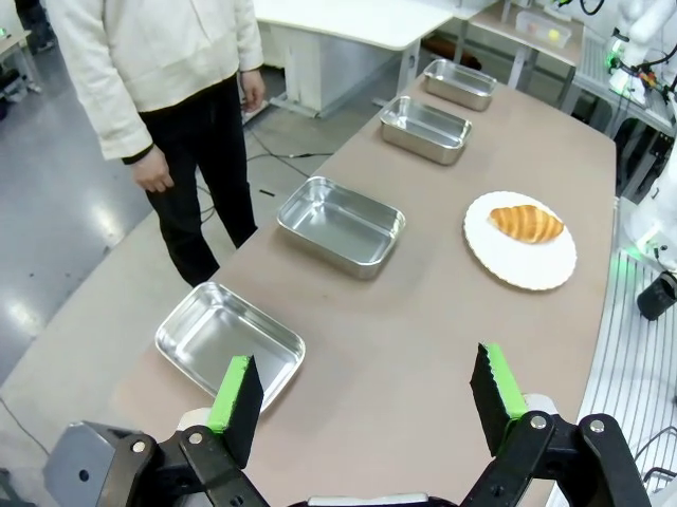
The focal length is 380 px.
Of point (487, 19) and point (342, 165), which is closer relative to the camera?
point (342, 165)

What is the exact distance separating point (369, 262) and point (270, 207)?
4.640ft

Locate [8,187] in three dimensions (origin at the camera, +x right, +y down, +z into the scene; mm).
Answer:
(-2319, -505, 1949)

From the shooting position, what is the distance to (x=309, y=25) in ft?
3.95

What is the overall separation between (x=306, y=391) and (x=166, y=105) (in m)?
0.69

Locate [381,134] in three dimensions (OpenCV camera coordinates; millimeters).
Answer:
(94, -273, 809)

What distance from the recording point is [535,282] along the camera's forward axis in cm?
58.7

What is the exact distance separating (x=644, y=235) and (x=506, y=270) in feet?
1.85

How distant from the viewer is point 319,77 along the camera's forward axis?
2.16m

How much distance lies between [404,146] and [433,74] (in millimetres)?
347

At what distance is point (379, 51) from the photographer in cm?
253.5

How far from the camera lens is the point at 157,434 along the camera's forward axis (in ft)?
1.45

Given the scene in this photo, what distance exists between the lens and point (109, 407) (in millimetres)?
1282

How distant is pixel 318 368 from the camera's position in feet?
1.68

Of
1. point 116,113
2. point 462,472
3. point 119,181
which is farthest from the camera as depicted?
point 119,181

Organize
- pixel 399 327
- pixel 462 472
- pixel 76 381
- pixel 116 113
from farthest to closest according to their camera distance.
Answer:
pixel 76 381, pixel 116 113, pixel 399 327, pixel 462 472

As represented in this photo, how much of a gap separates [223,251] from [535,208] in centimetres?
139.9

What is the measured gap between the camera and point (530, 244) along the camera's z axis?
64.1cm

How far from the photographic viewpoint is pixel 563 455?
0.08 m

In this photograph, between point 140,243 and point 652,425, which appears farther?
point 140,243

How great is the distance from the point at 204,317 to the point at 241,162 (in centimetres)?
78.8

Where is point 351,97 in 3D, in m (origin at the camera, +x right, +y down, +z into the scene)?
(0.092, -1.120, 2.502)

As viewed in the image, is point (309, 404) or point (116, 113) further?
point (116, 113)
